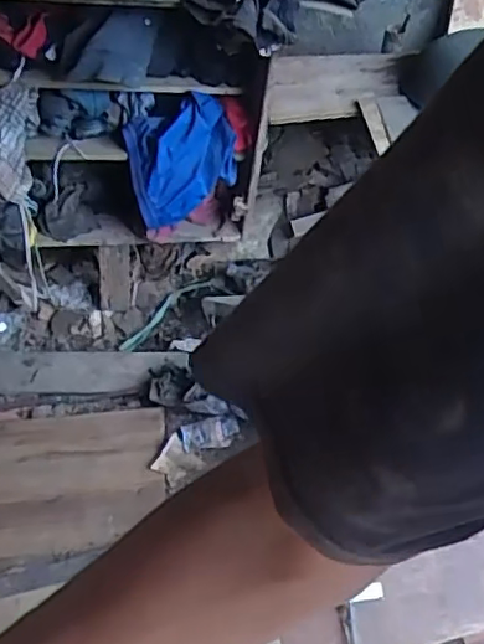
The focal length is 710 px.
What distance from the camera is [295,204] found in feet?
5.519

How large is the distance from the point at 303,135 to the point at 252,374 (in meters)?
1.497

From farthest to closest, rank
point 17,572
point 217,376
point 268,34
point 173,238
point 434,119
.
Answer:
point 173,238
point 17,572
point 268,34
point 217,376
point 434,119

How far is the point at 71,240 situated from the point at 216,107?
17.49 inches

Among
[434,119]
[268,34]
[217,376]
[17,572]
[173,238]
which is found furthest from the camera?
[173,238]

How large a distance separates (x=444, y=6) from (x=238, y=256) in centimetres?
83.0

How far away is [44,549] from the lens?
144.0 cm

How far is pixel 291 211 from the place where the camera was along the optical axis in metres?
1.681

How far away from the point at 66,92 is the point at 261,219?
552 millimetres

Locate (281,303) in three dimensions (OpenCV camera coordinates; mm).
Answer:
(14, -7, 260)

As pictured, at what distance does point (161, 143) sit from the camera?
1475 millimetres

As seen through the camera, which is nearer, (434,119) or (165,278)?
(434,119)

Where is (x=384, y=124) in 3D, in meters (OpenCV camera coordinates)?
(0.297, -0.412, 1.438)

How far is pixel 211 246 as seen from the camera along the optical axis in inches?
67.79

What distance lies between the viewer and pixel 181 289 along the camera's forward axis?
173.4cm

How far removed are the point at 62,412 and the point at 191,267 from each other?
1.488ft

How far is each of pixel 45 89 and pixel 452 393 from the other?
1.428 meters

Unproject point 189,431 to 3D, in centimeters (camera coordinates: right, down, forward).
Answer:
(-11.3, 23.1, 156.0)

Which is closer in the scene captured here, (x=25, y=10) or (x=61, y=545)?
(x=25, y=10)

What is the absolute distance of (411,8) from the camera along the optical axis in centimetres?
169.8

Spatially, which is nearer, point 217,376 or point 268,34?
point 217,376

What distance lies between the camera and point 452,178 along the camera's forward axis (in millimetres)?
189

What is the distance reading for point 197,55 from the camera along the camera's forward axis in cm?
143.5
